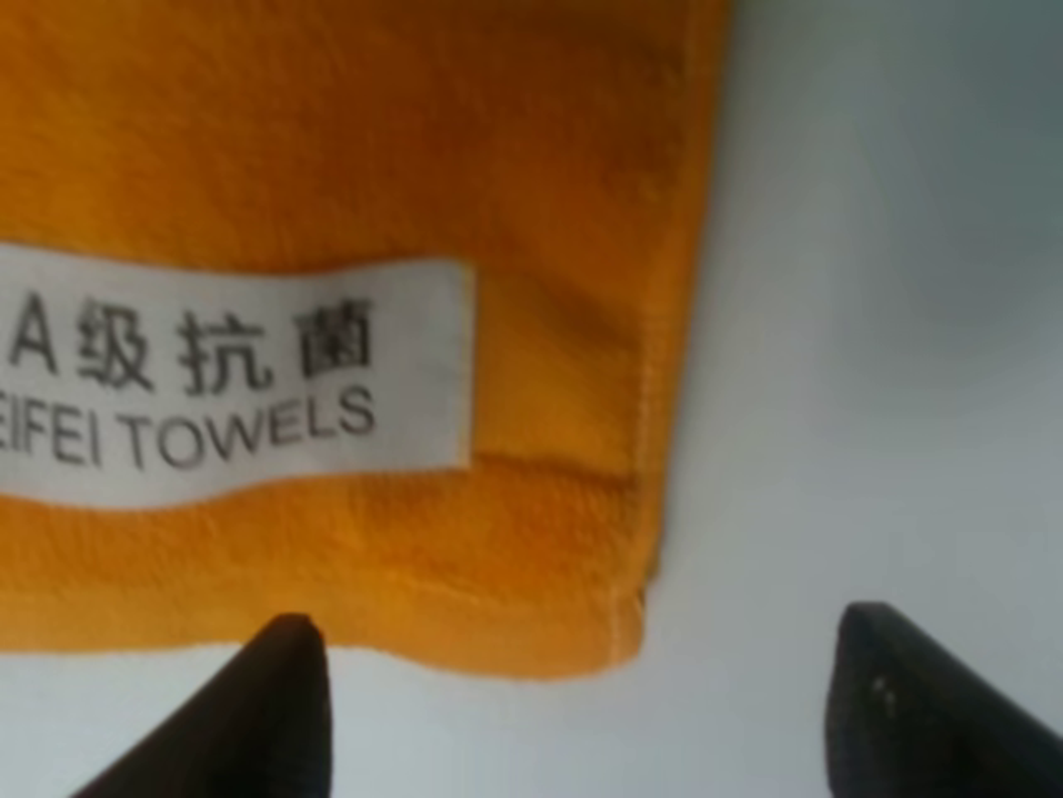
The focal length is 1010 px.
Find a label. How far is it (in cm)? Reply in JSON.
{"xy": [160, 386], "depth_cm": 14.1}
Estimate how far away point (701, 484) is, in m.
0.16
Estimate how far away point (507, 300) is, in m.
0.14
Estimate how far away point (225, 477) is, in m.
0.15
